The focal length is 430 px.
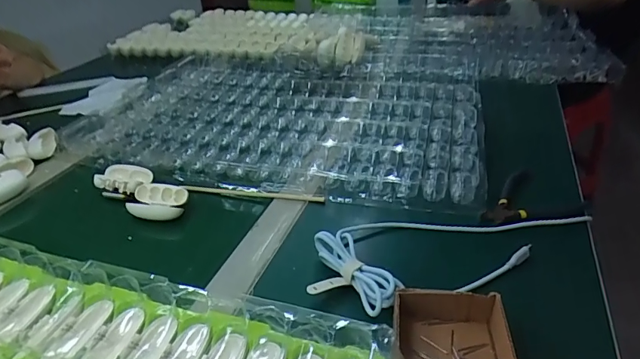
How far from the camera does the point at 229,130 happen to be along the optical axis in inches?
25.78

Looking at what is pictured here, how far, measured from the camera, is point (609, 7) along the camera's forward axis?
0.992 metres

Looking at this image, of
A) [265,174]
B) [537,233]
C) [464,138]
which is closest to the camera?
[537,233]

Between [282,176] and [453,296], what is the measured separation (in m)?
0.263

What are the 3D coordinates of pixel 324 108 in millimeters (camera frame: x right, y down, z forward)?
(8, -118, 717)

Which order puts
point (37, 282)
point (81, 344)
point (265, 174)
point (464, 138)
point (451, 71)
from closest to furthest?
point (81, 344)
point (37, 282)
point (265, 174)
point (464, 138)
point (451, 71)

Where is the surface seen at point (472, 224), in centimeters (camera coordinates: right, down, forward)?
(16.2, 4.8, 45.7)

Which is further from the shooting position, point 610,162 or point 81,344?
point 610,162

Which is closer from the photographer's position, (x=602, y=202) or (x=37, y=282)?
(x=37, y=282)

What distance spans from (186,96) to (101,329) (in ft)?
1.715

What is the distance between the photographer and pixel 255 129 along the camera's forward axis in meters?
0.668

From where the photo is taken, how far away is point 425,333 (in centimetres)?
34.3

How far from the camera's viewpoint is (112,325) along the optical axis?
1.123 ft

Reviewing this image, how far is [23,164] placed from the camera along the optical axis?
22.36 inches

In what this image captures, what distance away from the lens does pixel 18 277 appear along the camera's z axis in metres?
0.389

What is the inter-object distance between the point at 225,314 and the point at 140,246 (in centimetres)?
21.0

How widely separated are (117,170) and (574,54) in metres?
0.786

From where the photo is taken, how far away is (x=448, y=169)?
1.724ft

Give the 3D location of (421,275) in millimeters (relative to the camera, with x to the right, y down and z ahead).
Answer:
(108, 103, 458)

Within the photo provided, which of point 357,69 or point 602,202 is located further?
point 602,202

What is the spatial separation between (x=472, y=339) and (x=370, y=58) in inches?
21.35

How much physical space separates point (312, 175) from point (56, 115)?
522 mm

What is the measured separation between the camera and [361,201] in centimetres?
49.6
